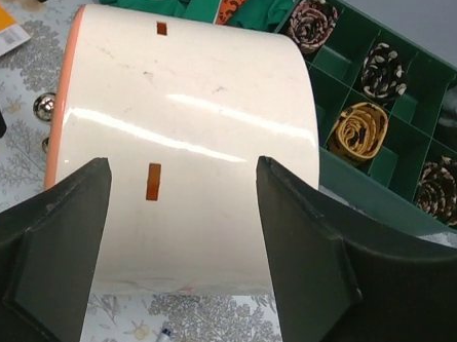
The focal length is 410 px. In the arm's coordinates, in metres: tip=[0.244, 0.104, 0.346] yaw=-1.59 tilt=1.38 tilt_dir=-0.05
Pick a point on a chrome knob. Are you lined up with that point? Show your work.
Chrome knob: pixel (43, 106)
Going straight down, the gripper lands at: (150, 233)
Error right in the image ≈ -0.078 m
Error up in the image ≈ 0.084 m
Image right, in the arm's axes = (cos(yaw), sin(yaw)) = (cos(-1.59), sin(-1.59)) = (-0.019, -1.000)
Image up, in the arm's axes = (-sin(yaw), cos(yaw)) = (1.000, -0.019)
Move = error right * image right + error up * image up = -0.078 * (-0.019, -1.000) + 0.084 * (1.000, -0.019) = (0.085, 0.076) m
New position = tip + move = (0.244, 0.104) + (0.085, 0.076) = (0.329, 0.180) m
Distance to move = sqrt(0.085^2 + 0.076^2) = 0.114 m
Lined up (within 0.02 m)? 0.114 >= 0.02, so no
